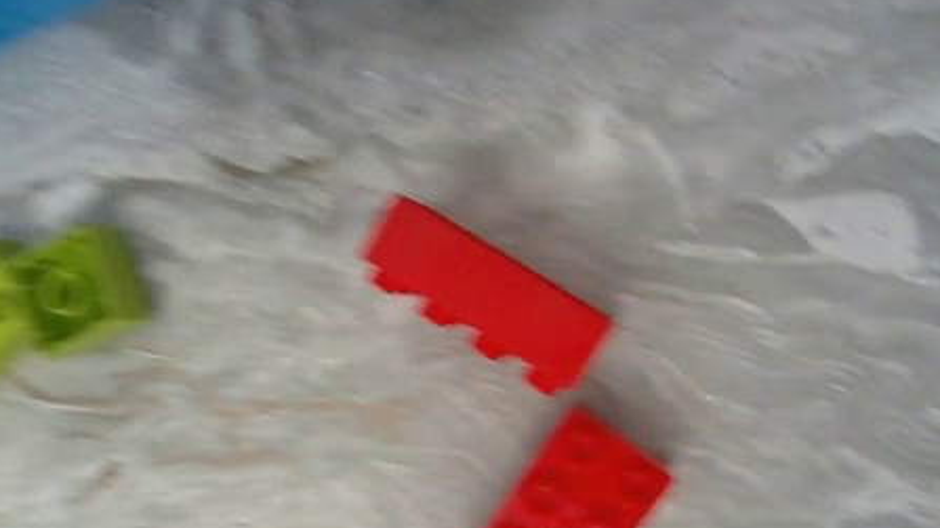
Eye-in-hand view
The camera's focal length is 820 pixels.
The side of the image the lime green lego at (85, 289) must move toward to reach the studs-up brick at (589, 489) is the right.
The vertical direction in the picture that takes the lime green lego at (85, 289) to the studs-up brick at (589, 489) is down.
